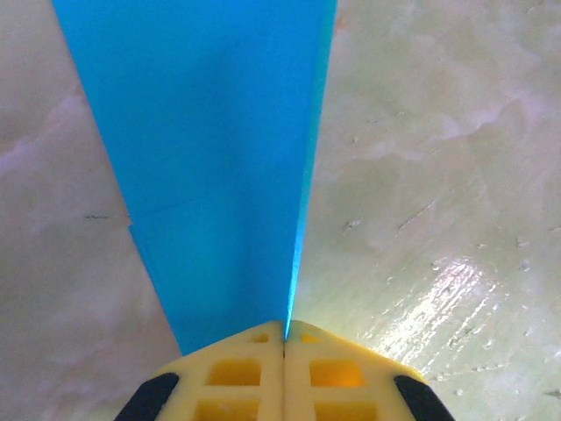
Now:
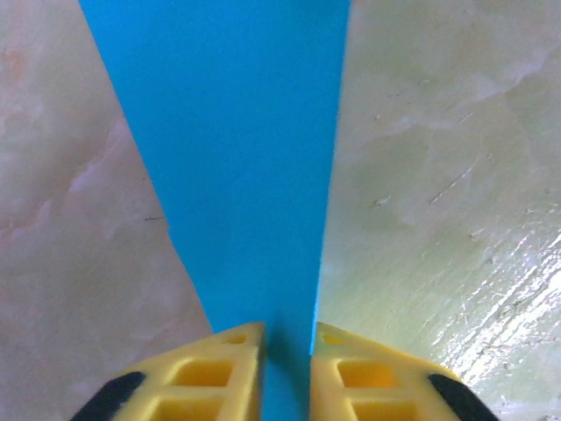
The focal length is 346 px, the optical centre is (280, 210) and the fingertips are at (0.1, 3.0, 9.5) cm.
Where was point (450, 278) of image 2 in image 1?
[412, 304]
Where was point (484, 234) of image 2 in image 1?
[443, 264]
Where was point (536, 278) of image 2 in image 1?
[485, 308]
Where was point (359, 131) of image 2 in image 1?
[337, 151]
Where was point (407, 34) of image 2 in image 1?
[387, 67]
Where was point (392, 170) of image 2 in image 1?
[365, 193]
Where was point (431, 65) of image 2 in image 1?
[407, 99]
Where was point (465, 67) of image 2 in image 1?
[435, 106]
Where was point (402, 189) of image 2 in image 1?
[374, 213]
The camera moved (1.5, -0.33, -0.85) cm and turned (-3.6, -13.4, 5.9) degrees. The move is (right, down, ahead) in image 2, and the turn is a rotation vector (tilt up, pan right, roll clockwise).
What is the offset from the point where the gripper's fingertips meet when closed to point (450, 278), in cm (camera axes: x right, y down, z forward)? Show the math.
Match in image 1: (412, 304)
Lens distortion: small
Without the rotation = (412, 304) rotated by (3.6, 13.4, -5.9) degrees = (522, 272)
Parallax in x = 522 - 450 = 72 px
Pixels from centre = 522 - 280 = 242 px
Depth = (focal length * move right - pixels from centre * move ahead) / parallax = (346 * 1.5 - 242 * (-0.85)) / 72 = (519 - (-205.7)) / 72 = 724.7 / 72 = 10.1 cm
Right of the camera = (x - centre x) * depth / focal length = (450 - 280) * 10.1 / 346 = 5.0 cm
Down from the camera = (y - centre y) * depth / focal length = (278 - 210) * 10.1 / 346 = 2.0 cm
Offset = (right, down, depth) - fingertips = (5.0, 2.0, 10.1) - (0.1, 3.0, 9.5) = (4.9, -1.0, 0.6) cm
Would the fingertips close on that exact spot? maybe
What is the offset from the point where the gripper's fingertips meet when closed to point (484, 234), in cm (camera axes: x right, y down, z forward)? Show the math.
Match in image 1: (443, 264)
Lens distortion: small
Without the rotation = (443, 264) rotated by (3.6, 13.4, -5.9) degrees = (559, 224)
Parallax in x = 559 - 484 = 75 px
Pixels from centre = 559 - 280 = 279 px
Depth = (focal length * move right - pixels from centre * move ahead) / parallax = (346 * 1.5 - 279 * (-0.85)) / 75 = (519 - (-237.15)) / 75 = 756.15 / 75 = 10.1 cm
Right of the camera = (x - centre x) * depth / focal length = (484 - 280) * 10.1 / 346 = 6.0 cm
Down from the camera = (y - centre y) * depth / focal length = (234 - 210) * 10.1 / 346 = 0.7 cm
Offset = (right, down, depth) - fingertips = (6.0, 0.7, 10.1) - (0.1, 3.0, 9.5) = (5.9, -2.3, 0.6) cm
Would the fingertips close on that exact spot? no
